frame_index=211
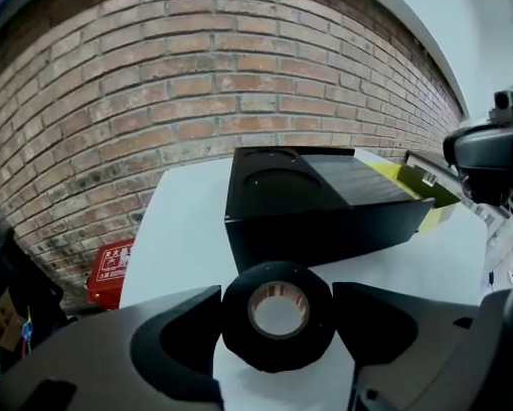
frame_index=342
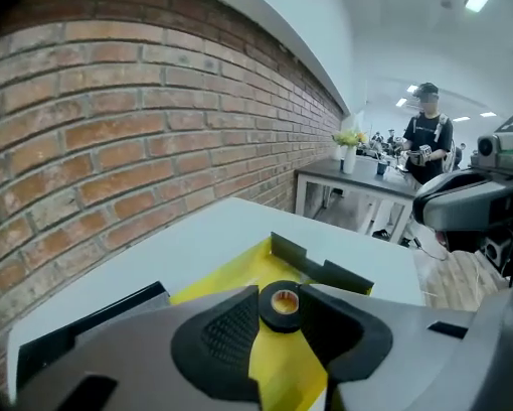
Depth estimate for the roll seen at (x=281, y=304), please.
19.1cm.
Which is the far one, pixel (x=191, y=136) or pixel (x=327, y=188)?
Pixel (x=327, y=188).
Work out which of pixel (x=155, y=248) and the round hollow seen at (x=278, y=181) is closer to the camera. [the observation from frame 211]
The round hollow seen at (x=278, y=181).
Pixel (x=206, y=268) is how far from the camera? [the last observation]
27.1cm.
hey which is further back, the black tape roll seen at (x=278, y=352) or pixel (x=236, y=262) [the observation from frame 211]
Pixel (x=236, y=262).
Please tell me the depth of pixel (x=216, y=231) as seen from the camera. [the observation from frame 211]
20.6cm.
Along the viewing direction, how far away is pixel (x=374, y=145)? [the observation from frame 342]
198.5cm.
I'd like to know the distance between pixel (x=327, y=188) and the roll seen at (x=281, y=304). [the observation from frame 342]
205.3cm.
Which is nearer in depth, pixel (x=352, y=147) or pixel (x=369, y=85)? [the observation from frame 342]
Pixel (x=352, y=147).
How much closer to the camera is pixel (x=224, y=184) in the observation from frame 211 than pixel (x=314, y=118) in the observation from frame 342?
75.6cm.
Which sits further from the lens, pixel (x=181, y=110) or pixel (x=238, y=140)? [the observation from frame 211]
Pixel (x=238, y=140).
